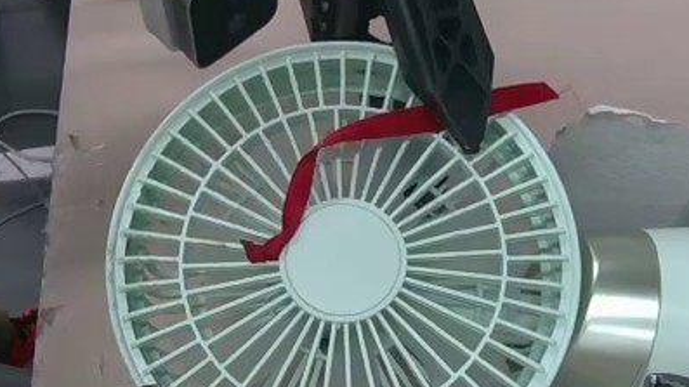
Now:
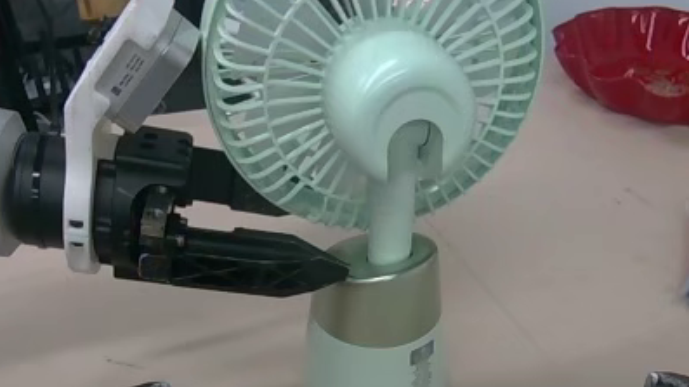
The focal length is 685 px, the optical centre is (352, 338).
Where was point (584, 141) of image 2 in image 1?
out of view
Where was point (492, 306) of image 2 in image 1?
out of view
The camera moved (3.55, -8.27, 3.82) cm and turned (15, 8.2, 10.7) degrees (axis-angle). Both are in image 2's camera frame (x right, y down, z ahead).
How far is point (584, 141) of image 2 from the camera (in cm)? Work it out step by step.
Match in image 1: out of view, so can't triangulate
Depth by eye ≈ 58.5 cm
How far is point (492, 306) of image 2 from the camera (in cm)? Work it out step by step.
Match in image 1: out of view, so can't triangulate
Depth by eye ≈ 42.4 cm
